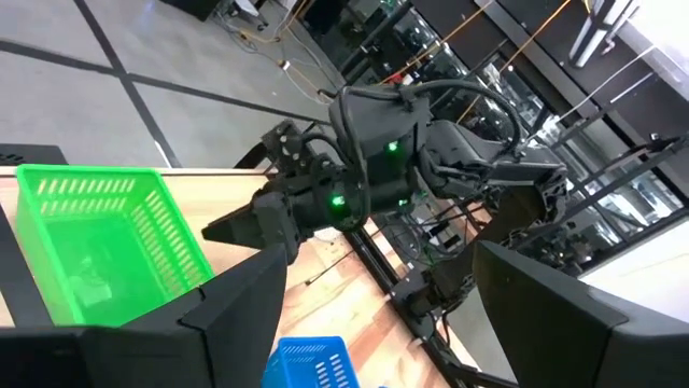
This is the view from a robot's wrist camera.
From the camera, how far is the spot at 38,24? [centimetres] 173.7 centimetres
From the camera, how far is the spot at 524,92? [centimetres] 450.5 centimetres
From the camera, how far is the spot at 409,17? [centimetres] 450.6 centimetres
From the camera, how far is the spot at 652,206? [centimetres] 437.4 centimetres
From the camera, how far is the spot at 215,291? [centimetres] 7.3 centimetres
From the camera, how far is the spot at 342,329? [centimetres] 58.6 centimetres
